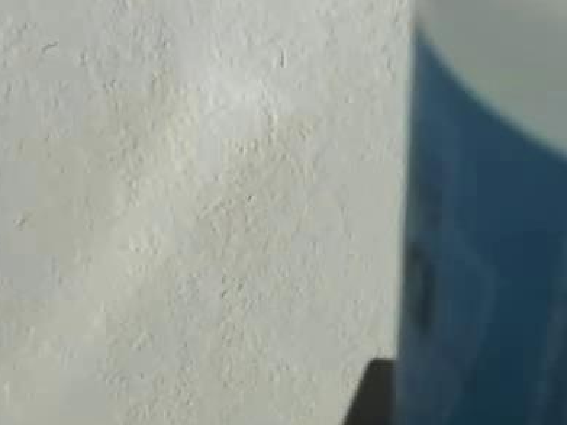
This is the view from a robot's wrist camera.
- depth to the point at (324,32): 45 cm
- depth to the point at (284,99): 47 cm
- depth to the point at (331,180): 50 cm
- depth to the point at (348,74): 46 cm
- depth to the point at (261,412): 60 cm
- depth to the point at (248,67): 46 cm
